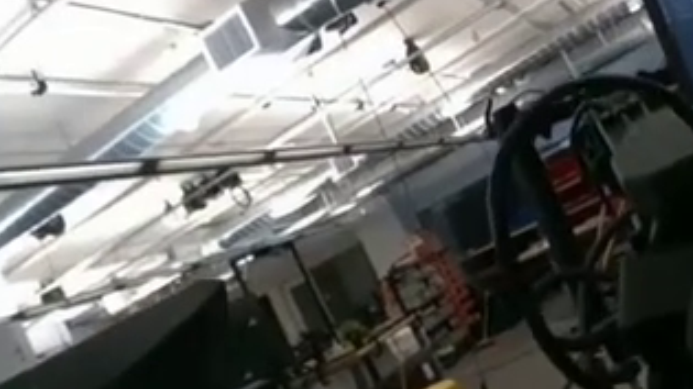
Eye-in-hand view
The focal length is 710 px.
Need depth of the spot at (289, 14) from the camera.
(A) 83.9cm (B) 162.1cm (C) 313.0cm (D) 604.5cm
(C) 313.0cm
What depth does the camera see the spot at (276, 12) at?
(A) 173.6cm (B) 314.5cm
(B) 314.5cm
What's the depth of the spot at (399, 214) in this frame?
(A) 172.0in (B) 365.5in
(A) 172.0in
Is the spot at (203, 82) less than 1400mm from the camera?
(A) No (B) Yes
(A) No
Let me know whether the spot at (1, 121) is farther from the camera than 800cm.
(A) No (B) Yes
(A) No
